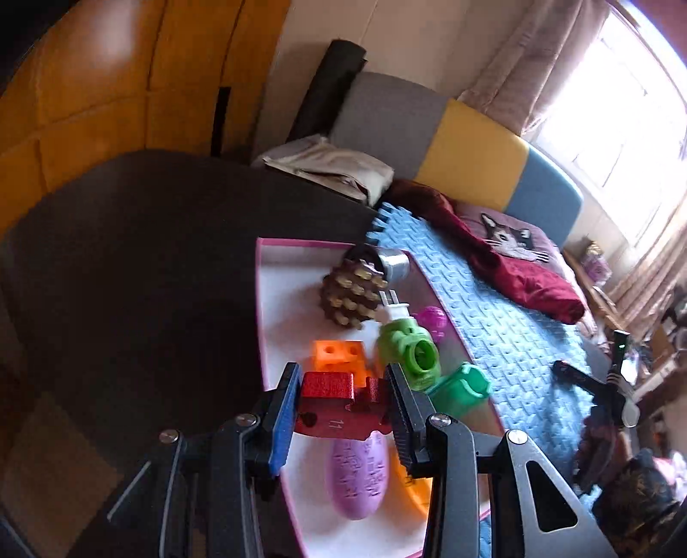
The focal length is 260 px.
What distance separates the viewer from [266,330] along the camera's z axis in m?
0.221

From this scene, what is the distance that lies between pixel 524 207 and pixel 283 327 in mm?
1076

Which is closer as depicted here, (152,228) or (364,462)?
(364,462)

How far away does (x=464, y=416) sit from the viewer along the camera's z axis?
21.4cm

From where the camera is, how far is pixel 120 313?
7.59 inches

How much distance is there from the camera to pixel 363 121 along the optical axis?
83.9cm

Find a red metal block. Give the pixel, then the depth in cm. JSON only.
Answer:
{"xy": [340, 407], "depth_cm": 10.0}

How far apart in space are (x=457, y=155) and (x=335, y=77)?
0.596 metres

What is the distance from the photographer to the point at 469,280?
394 mm

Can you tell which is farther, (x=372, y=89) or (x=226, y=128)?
(x=226, y=128)

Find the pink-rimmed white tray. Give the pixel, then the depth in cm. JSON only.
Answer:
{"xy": [283, 301], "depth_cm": 24.8}

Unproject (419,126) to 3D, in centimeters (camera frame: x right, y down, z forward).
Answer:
(29.3, -65.0, 80.1)

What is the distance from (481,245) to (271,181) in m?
0.413

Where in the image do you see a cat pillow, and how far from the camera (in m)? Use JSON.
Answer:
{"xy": [511, 238], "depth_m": 0.733}

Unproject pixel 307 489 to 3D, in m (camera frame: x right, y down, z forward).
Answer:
(-0.023, 0.128, 0.143)

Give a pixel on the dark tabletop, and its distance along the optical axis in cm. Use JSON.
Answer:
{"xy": [129, 258], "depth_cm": 24.1}

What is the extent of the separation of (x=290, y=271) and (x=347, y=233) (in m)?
0.142

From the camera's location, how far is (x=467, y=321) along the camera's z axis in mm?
318

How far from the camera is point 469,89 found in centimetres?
76.9

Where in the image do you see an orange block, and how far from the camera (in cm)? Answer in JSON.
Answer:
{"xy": [336, 354], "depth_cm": 20.1}

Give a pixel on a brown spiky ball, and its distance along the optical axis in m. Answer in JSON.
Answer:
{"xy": [350, 296], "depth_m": 0.224}

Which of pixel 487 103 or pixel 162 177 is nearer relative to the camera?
pixel 162 177

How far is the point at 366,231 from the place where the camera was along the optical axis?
404mm
